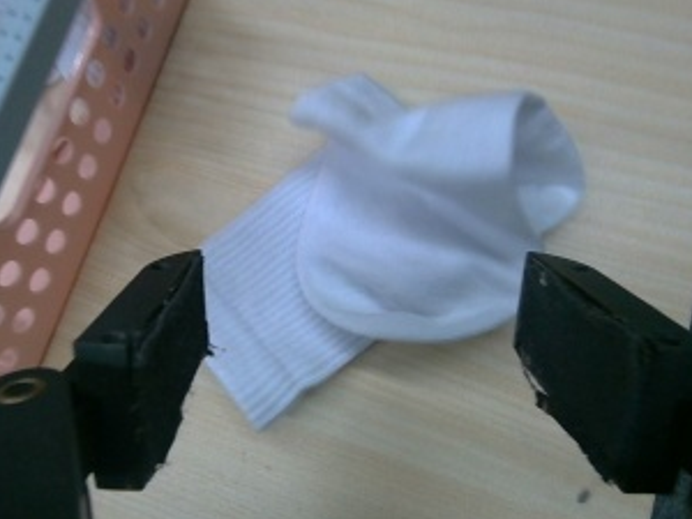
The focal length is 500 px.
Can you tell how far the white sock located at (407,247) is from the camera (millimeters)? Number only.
171
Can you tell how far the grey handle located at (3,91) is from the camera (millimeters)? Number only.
121
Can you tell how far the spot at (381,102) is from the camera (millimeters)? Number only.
188
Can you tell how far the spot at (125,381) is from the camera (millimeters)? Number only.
66
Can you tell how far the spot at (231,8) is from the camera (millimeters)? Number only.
214
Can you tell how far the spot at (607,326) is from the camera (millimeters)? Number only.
75
